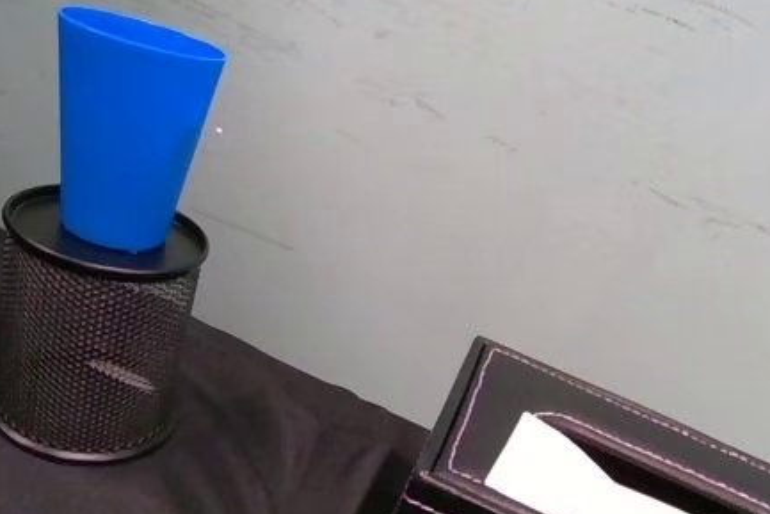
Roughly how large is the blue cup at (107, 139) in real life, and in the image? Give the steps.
Real span ≈ 9.4 cm
Endpoints: (76, 235), (147, 21)
Apparent span = √((147 - 76)² + (235 - 21)²) = 225 px
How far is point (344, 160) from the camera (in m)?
0.68
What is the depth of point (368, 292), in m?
0.73
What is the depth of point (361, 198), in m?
0.69
